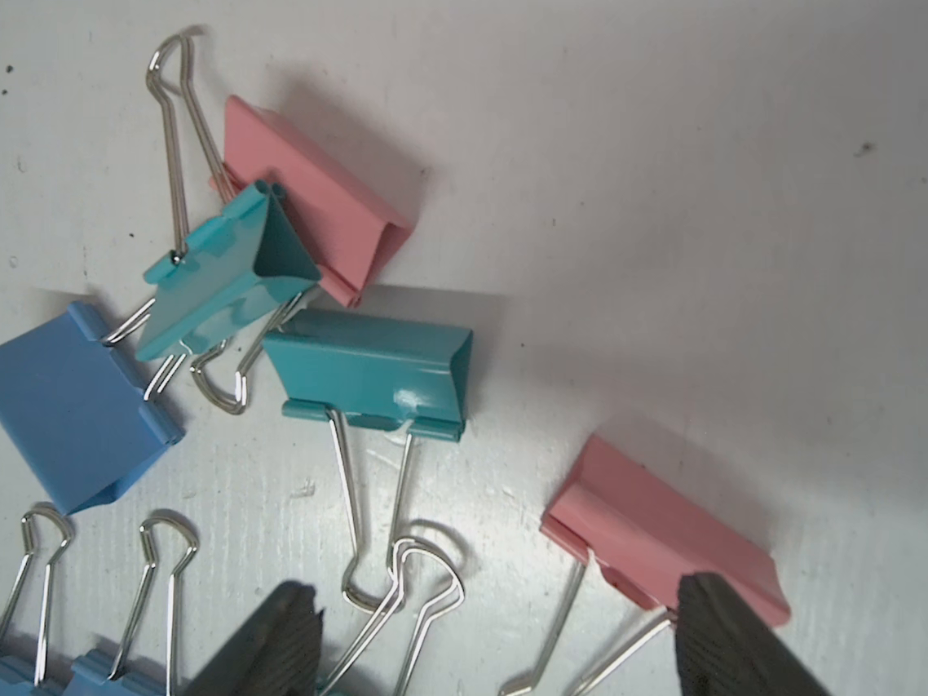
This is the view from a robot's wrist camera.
Say how far the tool tip is from the pink binder clip at x=665, y=535. [inches] Reply in plain English.
The straight-line distance between the gripper tips and the pink binder clip at x=665, y=535 is 1.9 in.
